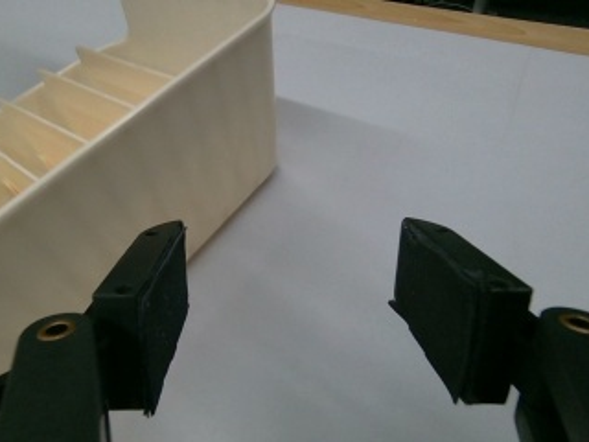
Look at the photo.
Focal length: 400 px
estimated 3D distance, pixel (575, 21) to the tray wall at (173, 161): 176.0 centimetres
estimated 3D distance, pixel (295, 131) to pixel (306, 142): 1.3 centimetres
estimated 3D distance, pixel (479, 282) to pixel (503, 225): 14.3 centimetres
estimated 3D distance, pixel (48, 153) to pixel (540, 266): 25.7 centimetres
